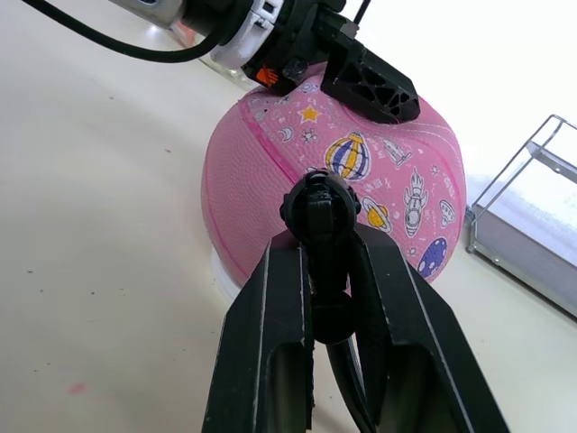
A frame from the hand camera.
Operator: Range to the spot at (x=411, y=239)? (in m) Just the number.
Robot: 0.169
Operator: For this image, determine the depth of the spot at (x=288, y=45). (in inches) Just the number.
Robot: 7.2
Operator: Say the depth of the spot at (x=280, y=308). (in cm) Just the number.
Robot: 6.4
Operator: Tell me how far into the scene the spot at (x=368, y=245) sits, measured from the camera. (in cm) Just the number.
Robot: 8.1
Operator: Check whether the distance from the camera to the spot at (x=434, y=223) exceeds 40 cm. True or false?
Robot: False.
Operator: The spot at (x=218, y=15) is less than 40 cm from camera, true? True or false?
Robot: True.
